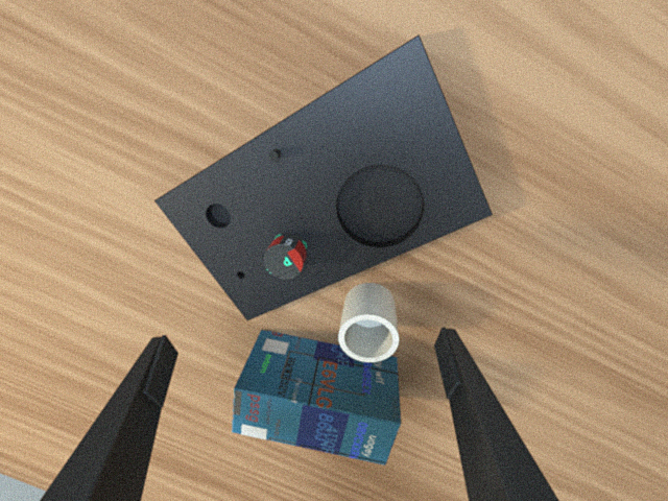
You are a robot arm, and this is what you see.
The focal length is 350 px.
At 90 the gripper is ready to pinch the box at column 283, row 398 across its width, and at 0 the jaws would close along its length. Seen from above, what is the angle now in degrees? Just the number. 10
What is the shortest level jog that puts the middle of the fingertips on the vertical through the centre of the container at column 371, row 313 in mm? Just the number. 48
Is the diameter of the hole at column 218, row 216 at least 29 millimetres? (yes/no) no
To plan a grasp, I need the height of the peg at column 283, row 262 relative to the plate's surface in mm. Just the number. 16
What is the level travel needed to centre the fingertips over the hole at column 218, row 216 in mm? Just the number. 66
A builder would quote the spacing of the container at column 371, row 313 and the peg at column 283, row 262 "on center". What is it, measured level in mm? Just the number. 63
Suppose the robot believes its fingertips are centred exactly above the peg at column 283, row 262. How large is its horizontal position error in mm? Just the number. 23
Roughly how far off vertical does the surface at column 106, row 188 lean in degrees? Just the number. 90
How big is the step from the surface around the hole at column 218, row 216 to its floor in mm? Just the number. 8
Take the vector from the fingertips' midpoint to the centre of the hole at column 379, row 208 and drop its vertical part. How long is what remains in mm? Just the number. 38
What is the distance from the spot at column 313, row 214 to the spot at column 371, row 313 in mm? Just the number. 62
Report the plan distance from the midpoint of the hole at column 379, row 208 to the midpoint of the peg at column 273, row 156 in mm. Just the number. 60
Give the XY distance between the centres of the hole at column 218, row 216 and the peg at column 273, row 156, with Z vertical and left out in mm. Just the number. 51
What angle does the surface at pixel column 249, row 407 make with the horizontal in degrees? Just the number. 0
